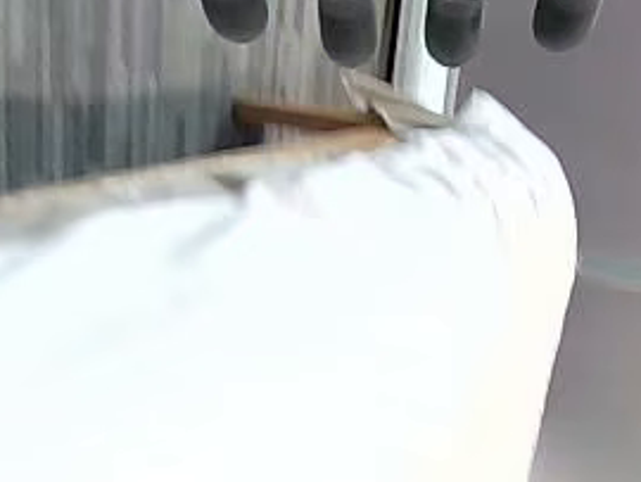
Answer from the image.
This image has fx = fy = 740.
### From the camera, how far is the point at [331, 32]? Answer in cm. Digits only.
17.7

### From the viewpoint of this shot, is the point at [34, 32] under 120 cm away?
yes

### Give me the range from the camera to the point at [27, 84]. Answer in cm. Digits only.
68.3

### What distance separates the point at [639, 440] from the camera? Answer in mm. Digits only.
1186

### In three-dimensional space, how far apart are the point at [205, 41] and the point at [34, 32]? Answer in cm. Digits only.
23.2

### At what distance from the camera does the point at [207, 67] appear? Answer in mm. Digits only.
882

